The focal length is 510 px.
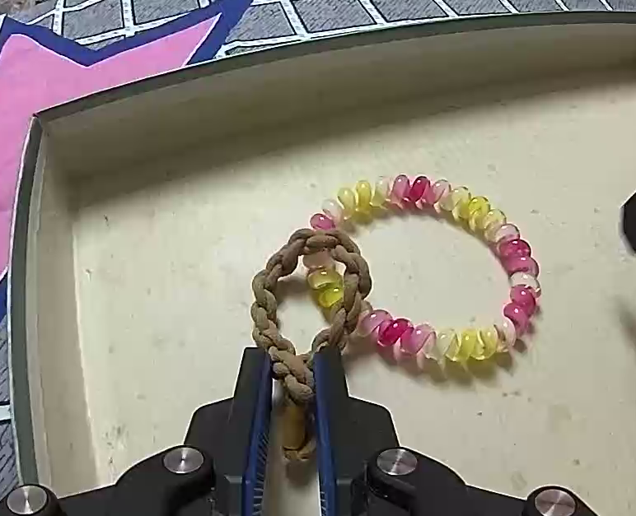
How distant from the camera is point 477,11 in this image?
0.255 meters

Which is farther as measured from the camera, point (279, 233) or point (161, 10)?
point (161, 10)

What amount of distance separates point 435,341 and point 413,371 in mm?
10

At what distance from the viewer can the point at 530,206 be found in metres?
0.168

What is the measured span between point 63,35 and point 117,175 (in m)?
0.136

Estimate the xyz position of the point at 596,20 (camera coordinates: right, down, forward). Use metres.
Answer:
(0.132, -0.109, 0.194)

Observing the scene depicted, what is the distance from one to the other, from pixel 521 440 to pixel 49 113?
0.178 meters

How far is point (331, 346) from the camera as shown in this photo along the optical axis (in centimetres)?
13.5

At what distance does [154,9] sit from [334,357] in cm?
22.7

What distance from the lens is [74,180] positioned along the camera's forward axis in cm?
16.3

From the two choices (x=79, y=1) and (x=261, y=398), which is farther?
(x=79, y=1)

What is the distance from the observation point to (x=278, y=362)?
0.126 metres

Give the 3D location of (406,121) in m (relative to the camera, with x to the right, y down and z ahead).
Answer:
(0.034, -0.052, 0.189)

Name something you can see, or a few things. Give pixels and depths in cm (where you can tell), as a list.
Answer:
- cream tray floor [192, 262]: 15.6 cm
- pink star [27, 114]

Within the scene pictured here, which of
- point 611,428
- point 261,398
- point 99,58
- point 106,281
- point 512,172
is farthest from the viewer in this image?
point 99,58

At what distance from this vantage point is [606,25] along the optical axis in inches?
7.65

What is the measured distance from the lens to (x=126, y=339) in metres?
0.142

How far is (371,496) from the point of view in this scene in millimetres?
74
